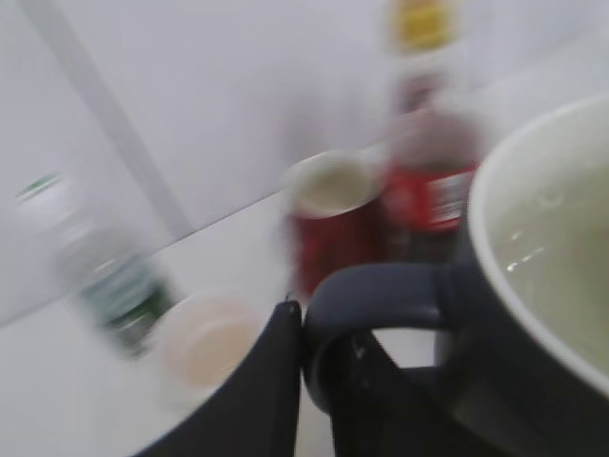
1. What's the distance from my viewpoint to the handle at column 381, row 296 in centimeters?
The distance from the camera to the handle at column 381, row 296 is 9.1cm.
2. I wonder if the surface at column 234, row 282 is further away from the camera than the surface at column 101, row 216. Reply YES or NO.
YES
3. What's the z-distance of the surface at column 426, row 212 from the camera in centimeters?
From the lens, the surface at column 426, row 212 is about 27.0cm away.
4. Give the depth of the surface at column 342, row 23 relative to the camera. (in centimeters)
Looking through the camera, the surface at column 342, row 23 is about 43.1cm away.
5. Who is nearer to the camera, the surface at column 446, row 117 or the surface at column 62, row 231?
Of the surface at column 446, row 117 and the surface at column 62, row 231, the lower depth value goes to the surface at column 446, row 117.
